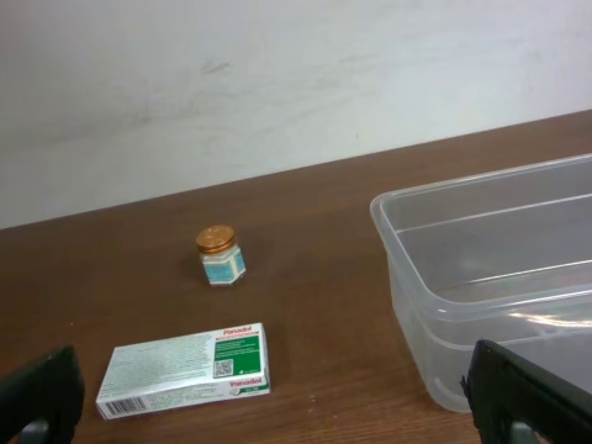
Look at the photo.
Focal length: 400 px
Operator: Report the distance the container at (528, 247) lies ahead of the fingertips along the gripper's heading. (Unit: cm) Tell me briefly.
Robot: 21.3 cm along the approach axis.
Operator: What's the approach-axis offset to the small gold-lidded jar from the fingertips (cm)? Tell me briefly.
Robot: About 26.7 cm, forward only.
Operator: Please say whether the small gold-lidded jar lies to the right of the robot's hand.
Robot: no
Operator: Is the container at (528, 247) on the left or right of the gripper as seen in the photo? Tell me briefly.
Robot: Right, that's it.
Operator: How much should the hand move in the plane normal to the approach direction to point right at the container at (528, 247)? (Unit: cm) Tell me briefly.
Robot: You'd move 20.4 cm to the right and 8.8 cm down.
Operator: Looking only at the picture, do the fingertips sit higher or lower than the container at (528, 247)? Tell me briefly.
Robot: The fingertips are lower in the picture.
